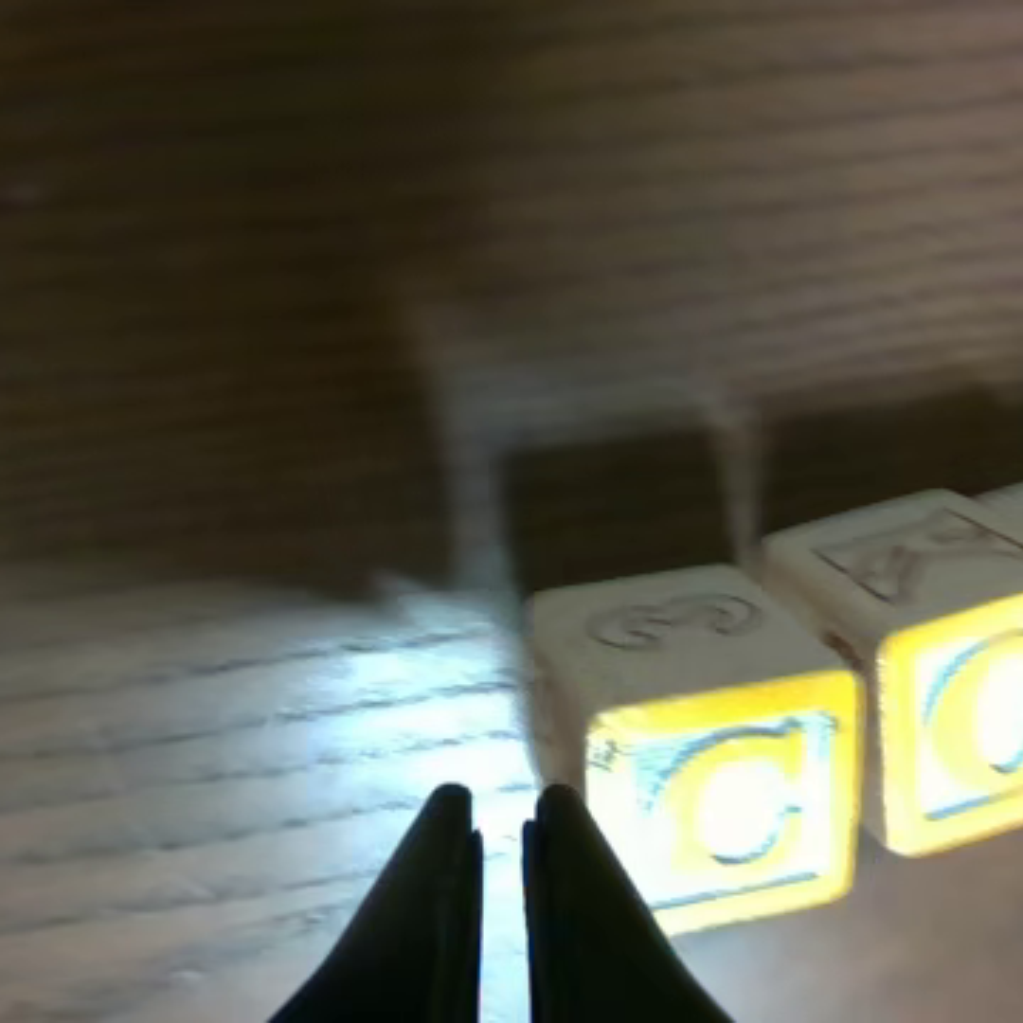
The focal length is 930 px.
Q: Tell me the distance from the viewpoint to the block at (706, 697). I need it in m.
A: In camera coordinates, the block at (706, 697) has a depth of 0.095 m.
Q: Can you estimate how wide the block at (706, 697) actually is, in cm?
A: The real-world width of the block at (706, 697) is close to 3.1 cm.
